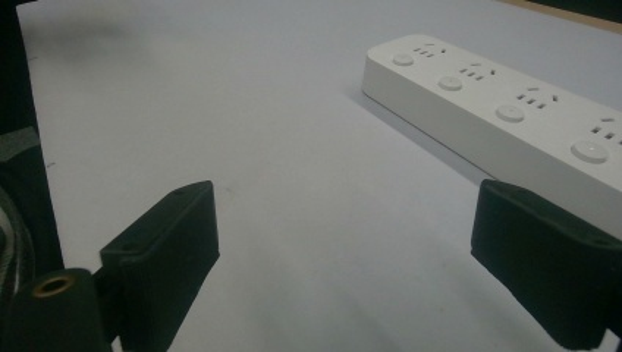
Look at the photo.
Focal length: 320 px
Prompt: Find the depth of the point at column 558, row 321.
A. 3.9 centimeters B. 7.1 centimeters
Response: B. 7.1 centimeters

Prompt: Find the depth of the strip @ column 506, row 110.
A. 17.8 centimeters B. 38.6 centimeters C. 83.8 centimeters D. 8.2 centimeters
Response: A. 17.8 centimeters

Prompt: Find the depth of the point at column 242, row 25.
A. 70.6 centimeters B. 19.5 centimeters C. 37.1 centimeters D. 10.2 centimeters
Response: C. 37.1 centimeters

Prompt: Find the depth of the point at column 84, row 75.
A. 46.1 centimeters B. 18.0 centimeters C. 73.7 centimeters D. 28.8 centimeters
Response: D. 28.8 centimeters

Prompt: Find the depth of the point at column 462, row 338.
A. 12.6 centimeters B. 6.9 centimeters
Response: A. 12.6 centimeters

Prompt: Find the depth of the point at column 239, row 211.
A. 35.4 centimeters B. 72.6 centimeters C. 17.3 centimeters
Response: C. 17.3 centimeters

